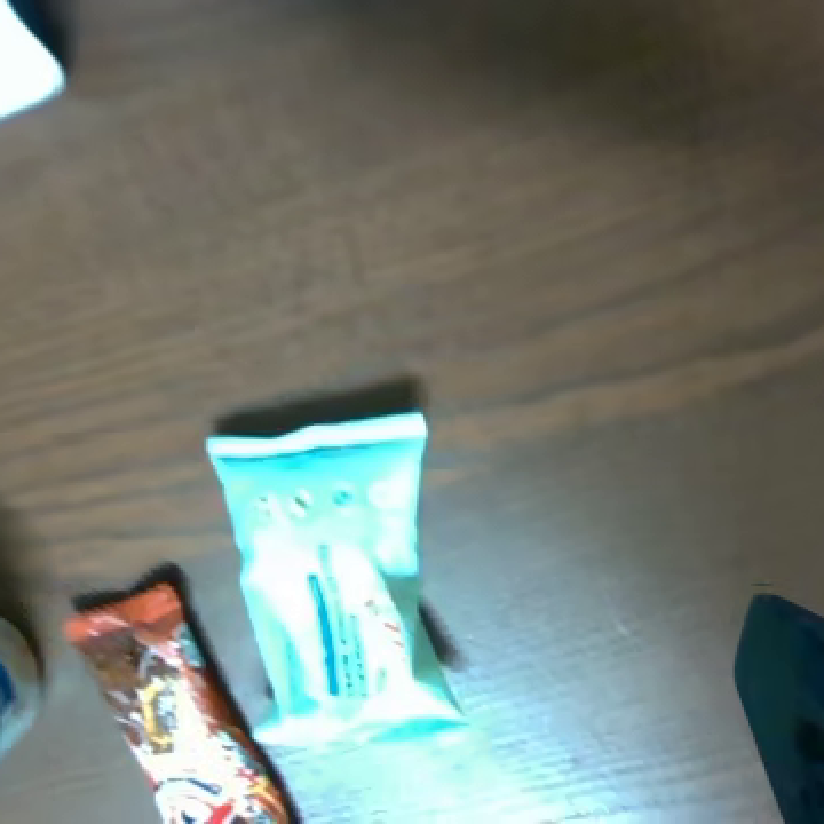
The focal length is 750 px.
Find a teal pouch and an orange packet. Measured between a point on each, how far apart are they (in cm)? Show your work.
Teal pouch: pixel (321, 484), depth ≈ 28.1 cm
Orange packet: pixel (200, 756), depth ≈ 29.8 cm
Offset across the image ≈ 12.2 cm
Depth offset = 29.8 - 28.1 = 1.7 cm
Straight-line distance = √(offset across the image² + depth offset²) = √(12.2² + 1.7²) = 12.3 cm
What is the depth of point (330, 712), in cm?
28.3
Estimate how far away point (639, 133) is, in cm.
28.6
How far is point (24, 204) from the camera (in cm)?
30.7
